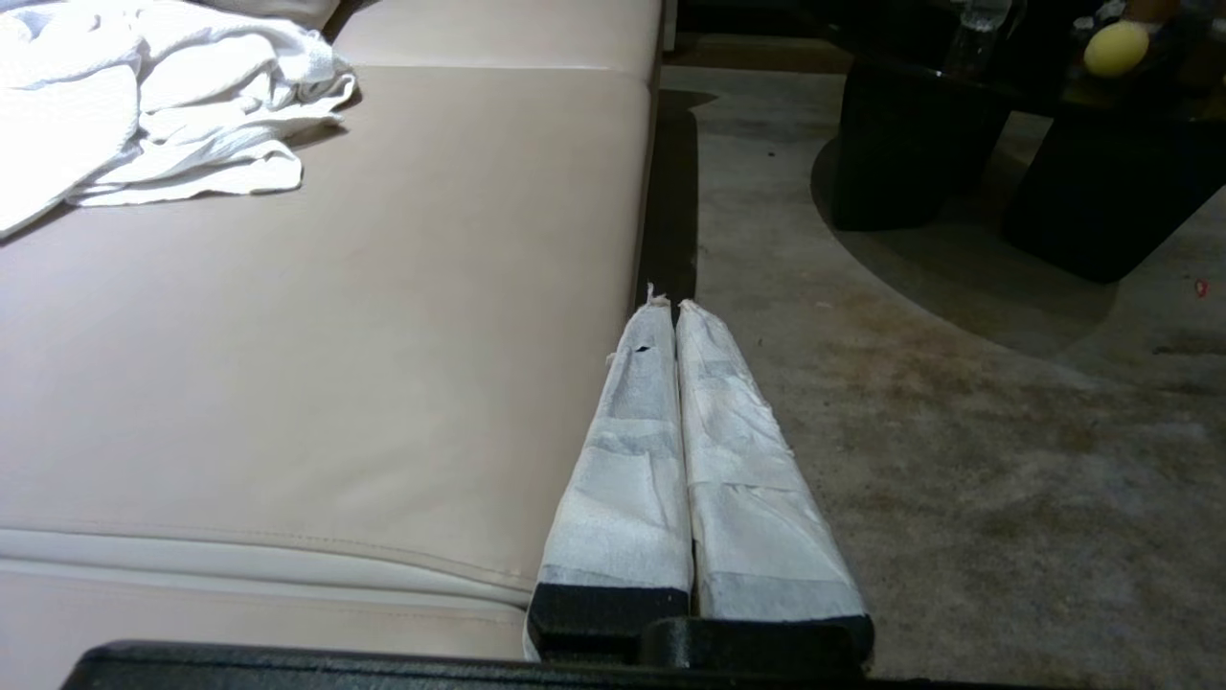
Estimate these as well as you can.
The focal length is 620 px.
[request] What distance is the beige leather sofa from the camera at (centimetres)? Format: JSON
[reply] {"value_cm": 41}
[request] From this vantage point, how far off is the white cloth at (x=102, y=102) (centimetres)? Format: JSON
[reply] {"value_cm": 63}
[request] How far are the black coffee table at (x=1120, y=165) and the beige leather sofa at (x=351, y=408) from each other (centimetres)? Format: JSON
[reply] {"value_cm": 130}
